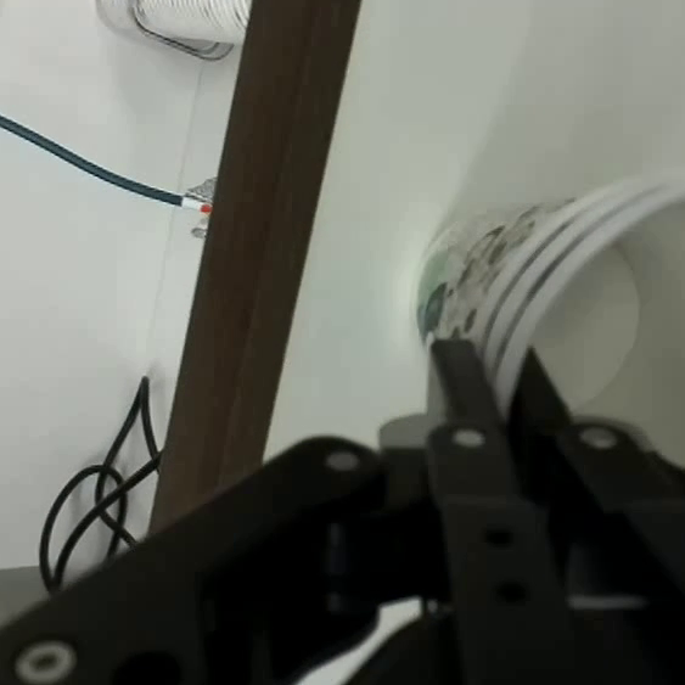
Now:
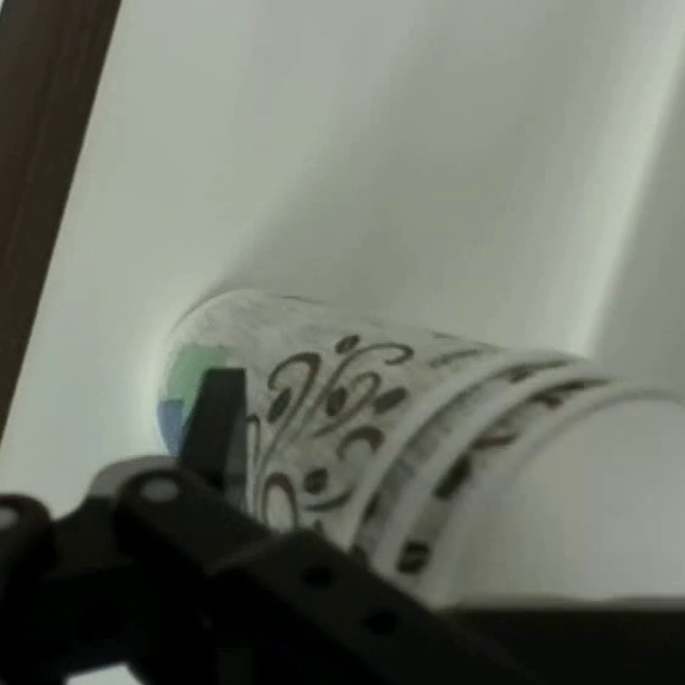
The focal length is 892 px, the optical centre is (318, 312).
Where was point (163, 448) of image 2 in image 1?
[420, 349]
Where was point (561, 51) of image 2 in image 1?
out of view
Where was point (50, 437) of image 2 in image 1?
[326, 346]
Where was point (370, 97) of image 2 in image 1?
[603, 14]
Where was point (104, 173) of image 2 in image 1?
[363, 102]
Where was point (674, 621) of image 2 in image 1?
on the gripper
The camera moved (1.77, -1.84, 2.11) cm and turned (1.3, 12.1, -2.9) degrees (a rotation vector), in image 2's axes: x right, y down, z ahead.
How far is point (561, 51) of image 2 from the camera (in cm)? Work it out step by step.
In image 1: out of view, so can't triangulate
Estimated depth: about 34.6 cm
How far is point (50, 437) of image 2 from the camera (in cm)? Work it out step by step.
In image 1: (326, 346)
Lens distortion: small
Without the rotation = (326, 346) rotated by (-1.3, -12.1, 2.9) degrees = (133, 363)
Disparity in x = 133 - 50 = 83 px
Pixels from centre = 133 - 318 = -185 px
Depth = (focal length * move right - pixels from centre * move ahead) / disparity = (892 * 1.77 - (-185) * 2.11) / 83 = (1578.84 - (-390.35)) / 83 = 1969.19 / 83 = 23.7 cm
